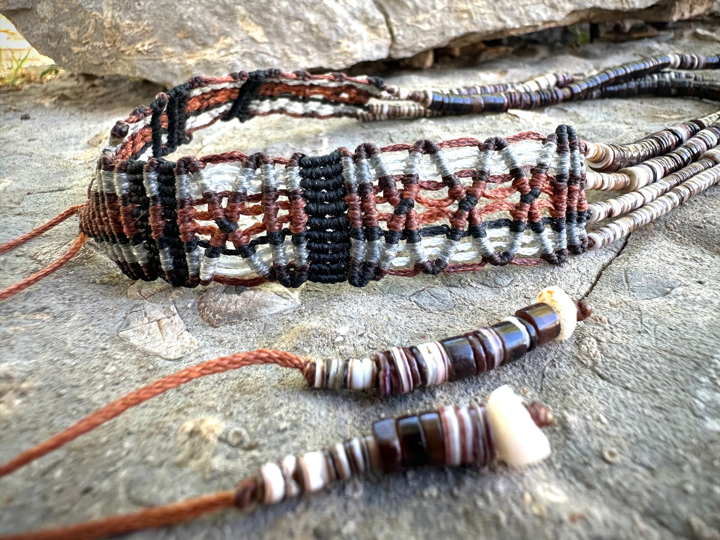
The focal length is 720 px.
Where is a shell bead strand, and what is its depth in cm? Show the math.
Pixel: (414, 448)
Edges: (239, 486), (550, 415)
Span in pixels = sqrt((550 - 239)**2 + (486 - 415)**2) = 319 px
Physical span ~ 3.1 cm
Depth = focal length * physical span / span in pixels = 720 * 3.1 / 319 = 7.0 cm
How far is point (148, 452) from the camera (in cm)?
7.2
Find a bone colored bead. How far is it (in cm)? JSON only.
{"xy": [514, 429], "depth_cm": 6.9}
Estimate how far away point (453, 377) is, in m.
0.079
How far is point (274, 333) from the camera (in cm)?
9.1
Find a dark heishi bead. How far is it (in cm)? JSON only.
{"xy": [478, 437], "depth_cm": 6.9}
